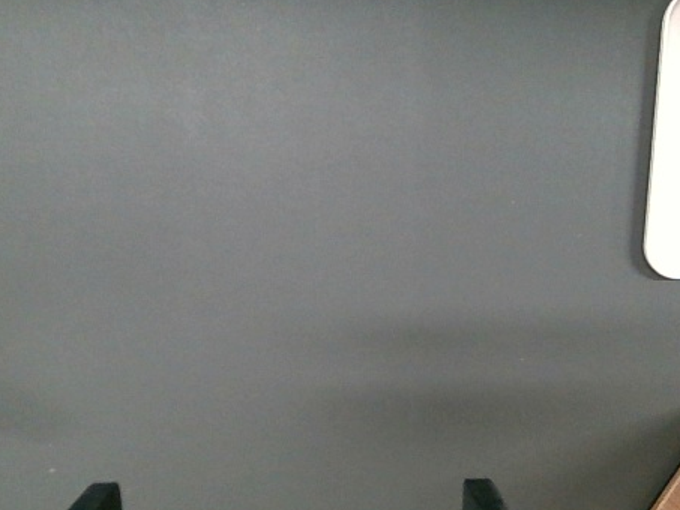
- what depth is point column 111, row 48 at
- 21.4 in
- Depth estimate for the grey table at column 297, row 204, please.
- 22.2 in
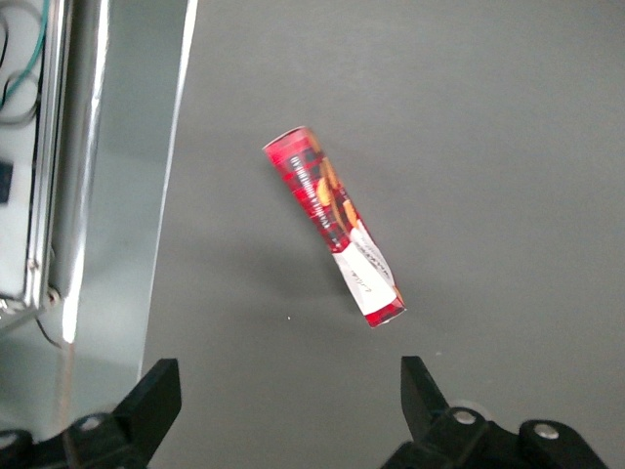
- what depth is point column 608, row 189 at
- 17.7 in
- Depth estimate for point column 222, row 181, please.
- 18.3 in
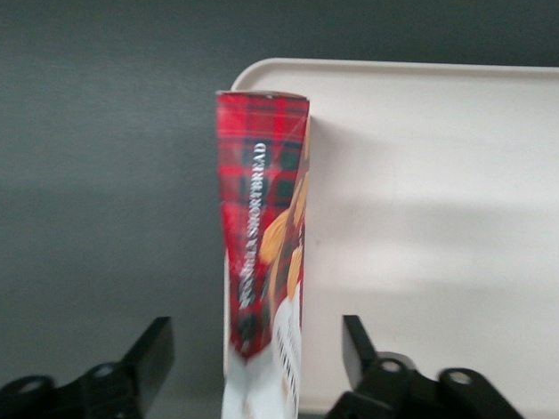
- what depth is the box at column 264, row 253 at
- 6.0 in
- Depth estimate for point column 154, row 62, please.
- 9.7 in
